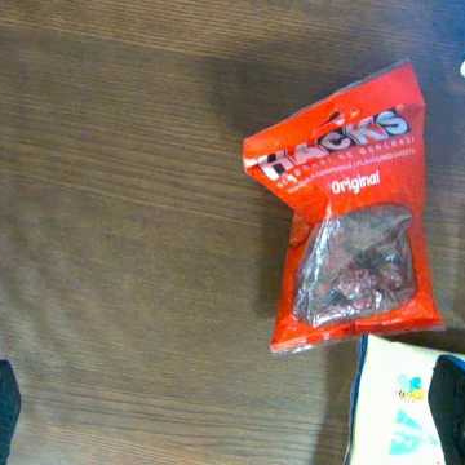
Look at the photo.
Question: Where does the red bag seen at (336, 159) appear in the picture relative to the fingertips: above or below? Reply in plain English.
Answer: In the picture, the red bag seen at (336, 159) is above the fingertips.

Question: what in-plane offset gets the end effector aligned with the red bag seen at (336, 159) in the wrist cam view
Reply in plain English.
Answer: Lining the jaws up with the red bag requires a translation of 0.059 metres to the right and 0.009 metres up.

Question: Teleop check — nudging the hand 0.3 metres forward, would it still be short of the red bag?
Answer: no

